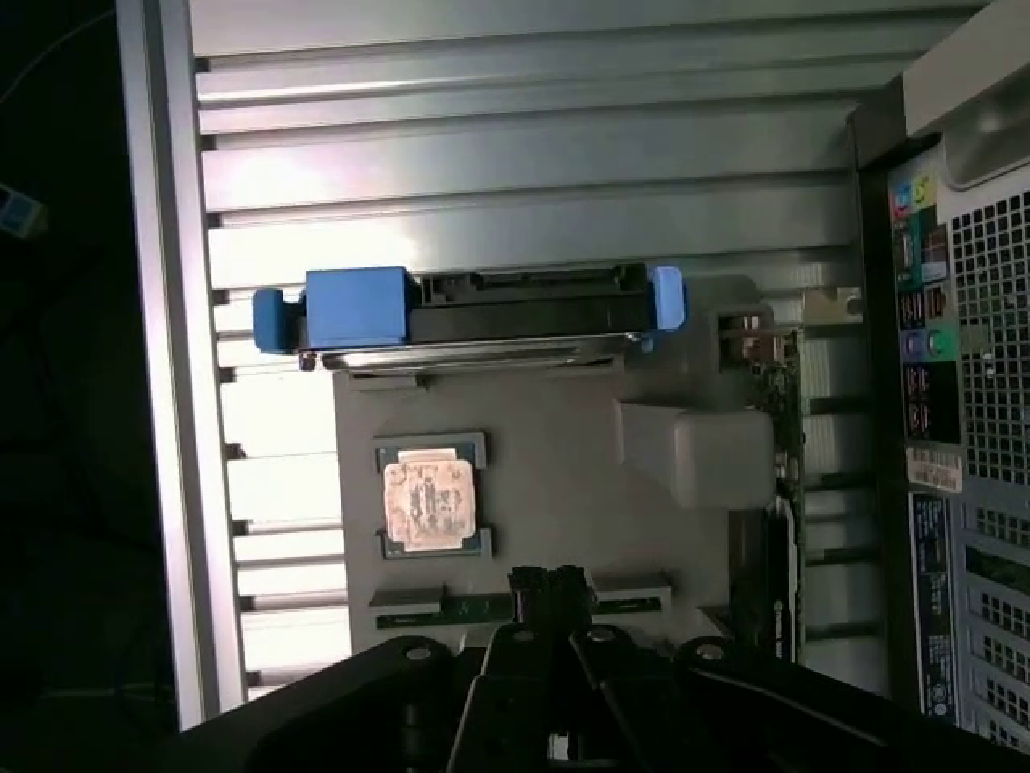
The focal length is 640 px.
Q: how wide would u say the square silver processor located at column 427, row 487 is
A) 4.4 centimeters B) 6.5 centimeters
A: A) 4.4 centimeters
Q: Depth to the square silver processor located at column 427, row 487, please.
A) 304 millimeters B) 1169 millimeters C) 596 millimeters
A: A) 304 millimeters
